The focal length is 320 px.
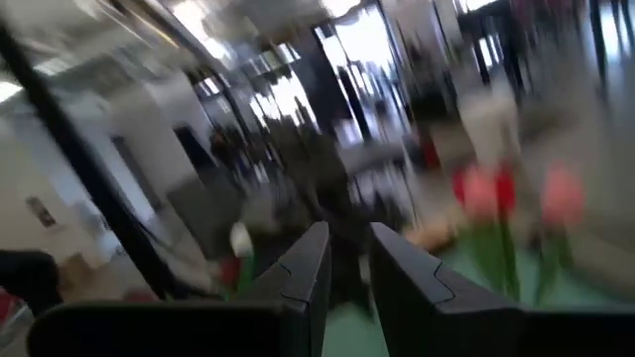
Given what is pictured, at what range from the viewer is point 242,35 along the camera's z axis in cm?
371.5

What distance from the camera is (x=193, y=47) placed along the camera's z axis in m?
3.728

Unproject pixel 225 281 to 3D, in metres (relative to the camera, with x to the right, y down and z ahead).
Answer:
(-0.140, 0.150, 0.480)

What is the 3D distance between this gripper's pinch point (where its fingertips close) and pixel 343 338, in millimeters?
632

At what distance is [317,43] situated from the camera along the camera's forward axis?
3.759m

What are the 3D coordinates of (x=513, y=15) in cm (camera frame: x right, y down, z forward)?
(219.7, -187.9, 364.3)

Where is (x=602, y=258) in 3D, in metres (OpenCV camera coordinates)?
(1.423, 0.392, 1.614)

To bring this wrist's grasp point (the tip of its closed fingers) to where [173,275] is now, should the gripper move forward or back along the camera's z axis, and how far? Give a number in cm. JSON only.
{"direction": "forward", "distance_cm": 54.8}

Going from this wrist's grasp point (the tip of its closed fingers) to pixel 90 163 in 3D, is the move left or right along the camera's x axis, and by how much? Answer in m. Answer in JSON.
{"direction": "left", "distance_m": 0.424}

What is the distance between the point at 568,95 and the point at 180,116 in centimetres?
454.0

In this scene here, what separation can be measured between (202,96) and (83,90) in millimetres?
1389

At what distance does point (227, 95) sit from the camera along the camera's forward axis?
388.4 cm

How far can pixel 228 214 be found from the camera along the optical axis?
72.19 inches

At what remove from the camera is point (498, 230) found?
1.161 feet

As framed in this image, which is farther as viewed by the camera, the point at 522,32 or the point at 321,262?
the point at 522,32

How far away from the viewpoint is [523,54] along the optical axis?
3718 mm

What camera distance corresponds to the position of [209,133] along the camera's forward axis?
3.967 m

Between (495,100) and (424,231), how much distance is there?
2347 millimetres

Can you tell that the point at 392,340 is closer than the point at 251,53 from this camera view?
Yes

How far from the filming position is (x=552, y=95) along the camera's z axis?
3722 millimetres

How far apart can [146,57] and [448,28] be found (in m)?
3.529

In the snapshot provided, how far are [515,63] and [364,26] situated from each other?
5.988ft

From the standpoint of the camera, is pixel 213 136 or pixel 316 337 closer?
pixel 316 337

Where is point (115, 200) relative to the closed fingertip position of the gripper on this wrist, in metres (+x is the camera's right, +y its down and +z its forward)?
(-0.395, 0.020, 0.495)

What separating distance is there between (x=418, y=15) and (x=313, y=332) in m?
4.268
